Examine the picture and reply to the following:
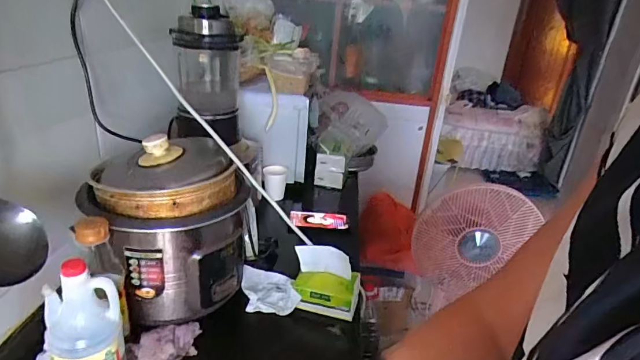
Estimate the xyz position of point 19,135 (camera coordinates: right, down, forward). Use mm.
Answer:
(-429, -63, 589)

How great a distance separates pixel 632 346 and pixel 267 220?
847 mm

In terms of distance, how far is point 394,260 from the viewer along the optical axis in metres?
1.560

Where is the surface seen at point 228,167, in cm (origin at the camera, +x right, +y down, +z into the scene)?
(-14.7, -2.0, 66.3)

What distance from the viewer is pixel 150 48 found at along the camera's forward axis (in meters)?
0.934

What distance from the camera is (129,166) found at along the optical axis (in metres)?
0.672

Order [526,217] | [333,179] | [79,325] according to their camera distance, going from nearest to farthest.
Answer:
[79,325]
[526,217]
[333,179]

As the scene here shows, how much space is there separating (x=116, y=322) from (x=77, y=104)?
0.353 m

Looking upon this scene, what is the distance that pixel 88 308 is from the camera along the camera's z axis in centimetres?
51.5

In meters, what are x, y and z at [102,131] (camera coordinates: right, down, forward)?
(-0.369, -0.082, 0.700)

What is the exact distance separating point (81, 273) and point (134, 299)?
0.160 metres

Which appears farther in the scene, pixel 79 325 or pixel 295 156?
pixel 295 156

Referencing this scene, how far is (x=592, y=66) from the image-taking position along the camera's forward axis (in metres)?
2.318

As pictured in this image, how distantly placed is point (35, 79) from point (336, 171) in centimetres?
79.8

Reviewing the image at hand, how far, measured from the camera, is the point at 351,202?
5.063 feet

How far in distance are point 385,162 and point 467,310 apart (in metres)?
1.168

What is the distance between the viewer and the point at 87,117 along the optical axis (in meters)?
0.683

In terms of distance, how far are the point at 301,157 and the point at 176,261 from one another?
23.23 inches

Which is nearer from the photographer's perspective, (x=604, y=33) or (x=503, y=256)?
(x=503, y=256)

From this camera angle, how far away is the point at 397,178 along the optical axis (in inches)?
63.08

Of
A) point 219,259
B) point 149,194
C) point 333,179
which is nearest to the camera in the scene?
point 149,194

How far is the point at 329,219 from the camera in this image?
106.7 cm

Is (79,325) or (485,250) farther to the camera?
(485,250)
